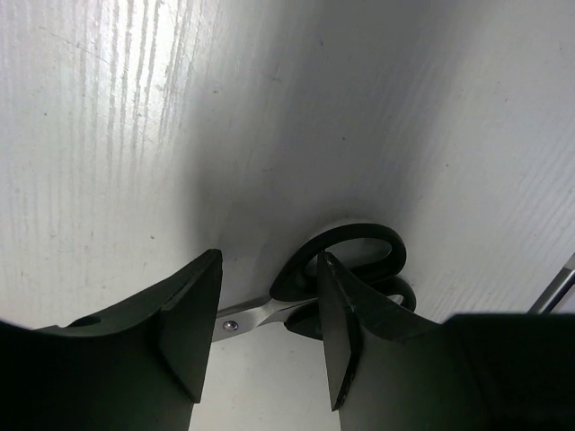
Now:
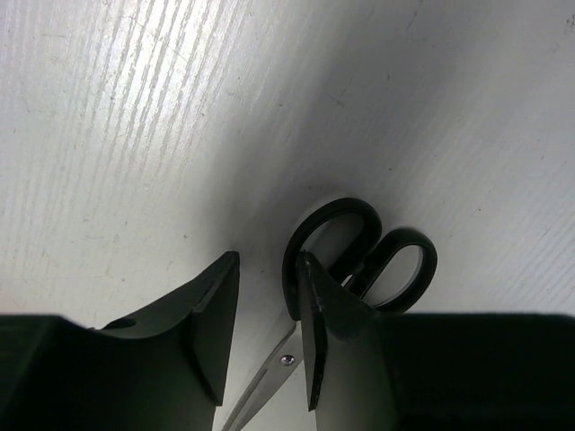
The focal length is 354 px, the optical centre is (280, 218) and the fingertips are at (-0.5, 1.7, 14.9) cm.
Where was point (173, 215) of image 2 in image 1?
[137, 220]
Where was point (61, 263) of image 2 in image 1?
[41, 280]
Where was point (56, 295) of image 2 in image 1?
[45, 310]
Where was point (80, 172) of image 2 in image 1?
[36, 192]
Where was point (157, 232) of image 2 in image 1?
[125, 237]
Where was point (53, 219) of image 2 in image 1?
[22, 240]
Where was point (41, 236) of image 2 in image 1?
[16, 257]
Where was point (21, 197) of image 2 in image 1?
out of view
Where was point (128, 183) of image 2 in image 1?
[84, 195]
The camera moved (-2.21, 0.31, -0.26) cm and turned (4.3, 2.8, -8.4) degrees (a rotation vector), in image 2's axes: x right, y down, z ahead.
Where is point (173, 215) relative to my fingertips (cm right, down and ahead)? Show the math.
In image 1: (137, 220)
Lens distortion: small
Corrected for the turn = (137, 220) rotated by (-4.3, -2.8, 8.4) degrees = (116, 224)
Shift in x = 116 - 173 = -57 px
Pixels from centre = 116 - 280 = -164 px
Depth = (focal length × move right - pixels from centre × move ahead) / shift = (354 × (-2.21) - (-164) × (-0.26)) / (-57) = (-782.34 - 42.64) / (-57) = -824.98 / (-57) = 14.5 cm
Right of the camera = (x - centre x) × depth / focal length = (173 - 280) × 14.5 / 354 = -4.4 cm
Down from the camera = (y - centre y) × depth / focal length = (215 - 218) × 14.5 / 354 = -0.1 cm
Offset = (right, down, depth) - fingertips = (-4.4, -0.1, 14.5) - (-0.5, 1.7, 14.9) = (-3.9, -1.8, -0.4) cm
Would closing now pinch that exact spot? maybe
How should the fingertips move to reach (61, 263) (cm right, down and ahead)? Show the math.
In image 1: (41, 280)
Lens distortion: small
Corrected for the turn = (41, 280) rotated by (-4.3, -2.8, 8.4) degrees = (3, 272)
Shift in x = 3 - 61 = -58 px
Pixels from centre = 3 - 280 = -277 px
Depth = (focal length × move right - pixels from centre × move ahead) / shift = (354 × (-2.21) - (-277) × (-0.26)) / (-58) = (-782.34 - 72.02) / (-58) = -854.36 / (-58) = 14.7 cm
Right of the camera = (x - centre x) × depth / focal length = (61 - 280) × 14.7 / 354 = -9.1 cm
Down from the camera = (y - centre y) × depth / focal length = (263 - 218) × 14.7 / 354 = 1.9 cm
Offset = (right, down, depth) - fingertips = (-9.1, 1.9, 14.7) - (-0.5, 1.7, 14.9) = (-8.6, 0.2, -0.2) cm
Would closing now pinch that exact spot? no
